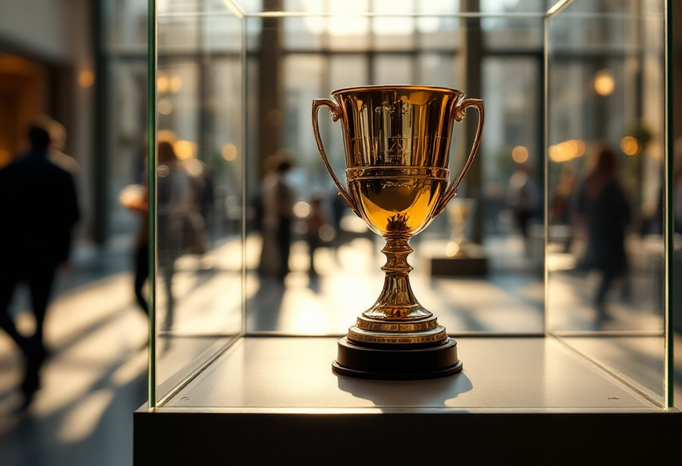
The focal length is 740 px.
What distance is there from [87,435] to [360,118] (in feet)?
6.81

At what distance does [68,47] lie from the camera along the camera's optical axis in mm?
15021

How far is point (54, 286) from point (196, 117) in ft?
18.6

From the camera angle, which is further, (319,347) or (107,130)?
(107,130)

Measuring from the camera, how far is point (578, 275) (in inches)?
156

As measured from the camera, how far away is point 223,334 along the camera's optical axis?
238cm

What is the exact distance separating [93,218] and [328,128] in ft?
21.3

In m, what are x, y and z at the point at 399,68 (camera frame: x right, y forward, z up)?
(0.22, 2.75, 0.62)

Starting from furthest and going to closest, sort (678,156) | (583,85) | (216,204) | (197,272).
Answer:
(678,156) → (583,85) → (216,204) → (197,272)

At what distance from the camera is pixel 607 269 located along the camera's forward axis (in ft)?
16.8

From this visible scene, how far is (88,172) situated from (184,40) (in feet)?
45.3

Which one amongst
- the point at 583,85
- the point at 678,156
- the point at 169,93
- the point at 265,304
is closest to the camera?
the point at 169,93

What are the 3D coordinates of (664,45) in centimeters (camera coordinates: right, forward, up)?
(68, 152, 39)

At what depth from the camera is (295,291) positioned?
482 cm

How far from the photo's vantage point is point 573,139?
6.35 meters

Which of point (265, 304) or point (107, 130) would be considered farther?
point (107, 130)

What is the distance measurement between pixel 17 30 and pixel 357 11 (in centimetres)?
1276

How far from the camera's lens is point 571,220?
598 cm

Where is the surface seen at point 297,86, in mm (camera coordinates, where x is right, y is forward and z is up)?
(-189, 3230, 647)

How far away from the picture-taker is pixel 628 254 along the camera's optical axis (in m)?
5.20

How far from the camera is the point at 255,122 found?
2.98 metres

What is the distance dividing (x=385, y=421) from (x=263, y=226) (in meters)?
6.53

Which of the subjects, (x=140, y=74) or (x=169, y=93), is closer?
(x=169, y=93)
